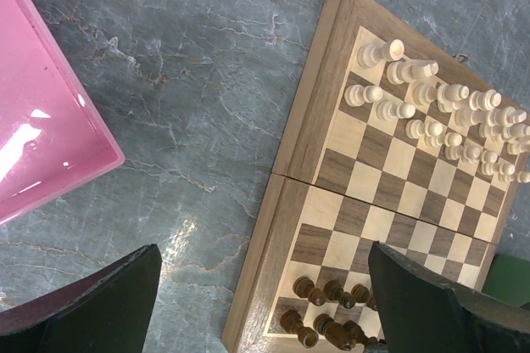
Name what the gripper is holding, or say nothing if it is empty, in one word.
Nothing
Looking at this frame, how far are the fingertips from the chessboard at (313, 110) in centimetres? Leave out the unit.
14.8
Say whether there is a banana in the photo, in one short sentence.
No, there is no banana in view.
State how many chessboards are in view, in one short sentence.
There is one chessboard.
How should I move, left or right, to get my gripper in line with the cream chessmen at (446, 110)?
right
